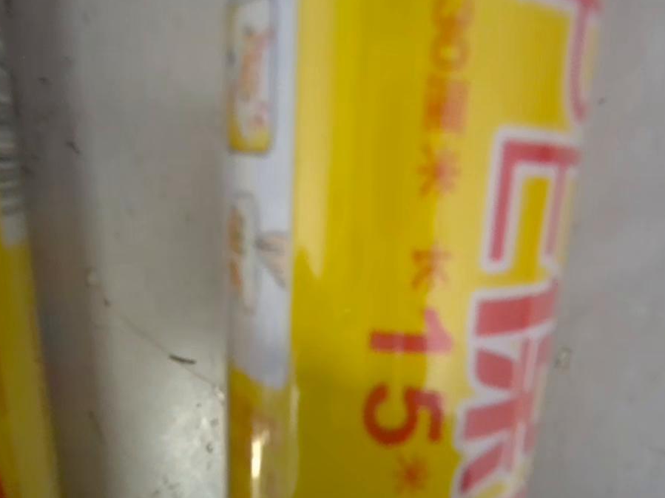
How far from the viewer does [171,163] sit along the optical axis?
84 mm

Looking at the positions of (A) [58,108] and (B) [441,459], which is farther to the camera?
(A) [58,108]

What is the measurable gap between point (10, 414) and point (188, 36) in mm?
58

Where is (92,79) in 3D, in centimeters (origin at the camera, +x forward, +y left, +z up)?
(8.4, 3.7, 2.4)

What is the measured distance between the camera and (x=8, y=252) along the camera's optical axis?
0.241ft

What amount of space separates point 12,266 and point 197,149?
0.100 feet

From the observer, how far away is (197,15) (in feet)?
0.262

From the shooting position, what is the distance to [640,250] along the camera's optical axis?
77mm

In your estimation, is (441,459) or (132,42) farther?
(132,42)

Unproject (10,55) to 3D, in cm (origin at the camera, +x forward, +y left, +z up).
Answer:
(8.4, 4.9, 2.7)

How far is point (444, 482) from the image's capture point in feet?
0.187

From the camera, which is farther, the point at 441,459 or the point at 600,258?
the point at 600,258

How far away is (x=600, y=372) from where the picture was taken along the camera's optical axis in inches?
3.18

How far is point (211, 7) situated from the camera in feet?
0.261

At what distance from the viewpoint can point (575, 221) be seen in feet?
0.255

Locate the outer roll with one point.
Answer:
[400,252]

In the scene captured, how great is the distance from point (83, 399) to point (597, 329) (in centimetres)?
9.3
